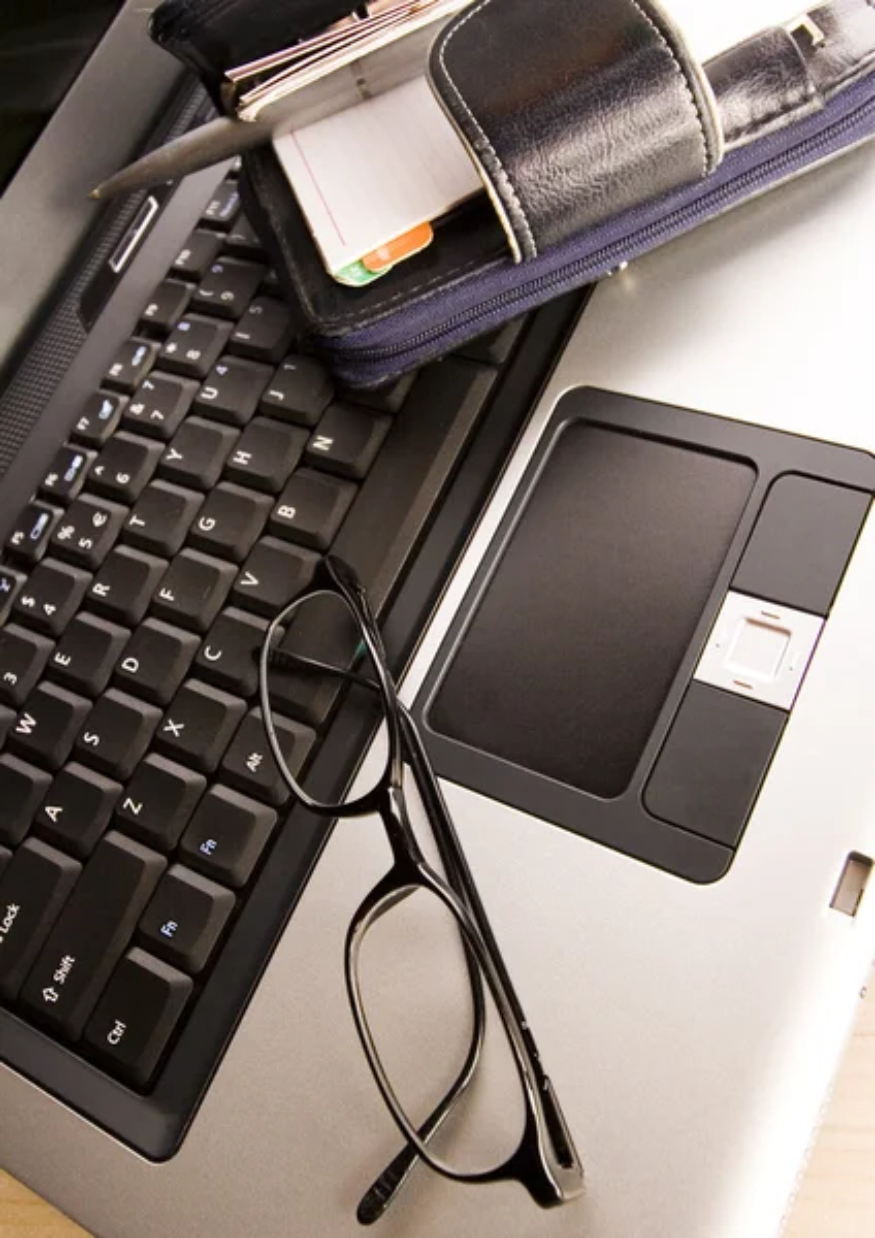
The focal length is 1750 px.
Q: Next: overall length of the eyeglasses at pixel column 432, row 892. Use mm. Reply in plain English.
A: Maybe 132 mm.
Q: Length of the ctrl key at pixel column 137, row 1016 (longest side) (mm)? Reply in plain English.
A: That's around 24 mm.
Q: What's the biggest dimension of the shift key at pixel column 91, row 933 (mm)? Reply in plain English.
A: Roughly 42 mm at its longest.
